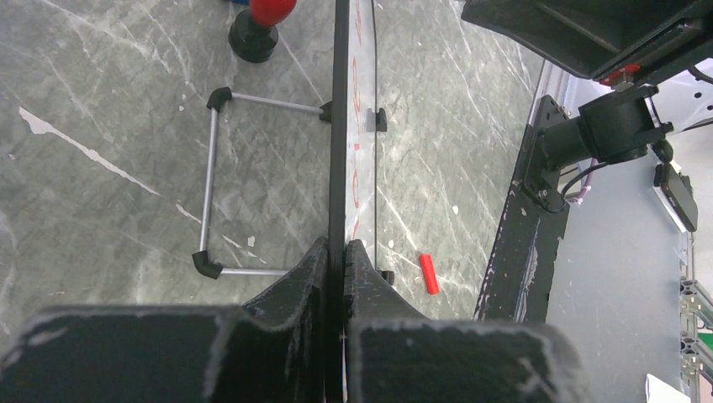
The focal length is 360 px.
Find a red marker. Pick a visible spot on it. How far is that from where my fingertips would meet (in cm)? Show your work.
Where the fingertips would meet: pixel (340, 246), depth ≈ 14.9 cm
Red marker: pixel (426, 264), depth ≈ 37.6 cm
Forward = object depth - fingertip depth = 37.6 - 14.9 = 22.7 cm
Right of the fingertips ≈ 8.0 cm
Down from the fingertips ≈ 4.5 cm
Distance = √(forward² + right² + down²) = √(22.7² + 8.0² + 4.5²) = 24.5 cm
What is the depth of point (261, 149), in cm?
31.6
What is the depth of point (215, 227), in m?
0.283
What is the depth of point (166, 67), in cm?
28.9
